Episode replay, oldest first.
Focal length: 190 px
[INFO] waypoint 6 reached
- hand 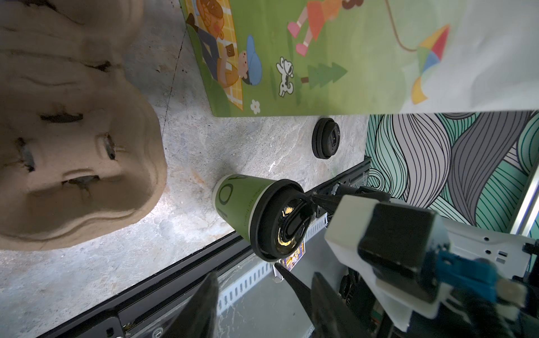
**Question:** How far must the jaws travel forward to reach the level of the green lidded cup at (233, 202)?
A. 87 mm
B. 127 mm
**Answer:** B

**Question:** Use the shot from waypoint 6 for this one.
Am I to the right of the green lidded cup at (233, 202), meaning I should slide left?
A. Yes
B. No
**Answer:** A

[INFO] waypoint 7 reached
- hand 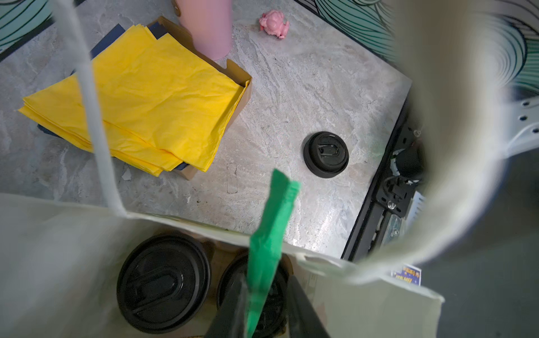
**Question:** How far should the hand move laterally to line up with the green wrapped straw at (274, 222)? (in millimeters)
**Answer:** right 4 mm

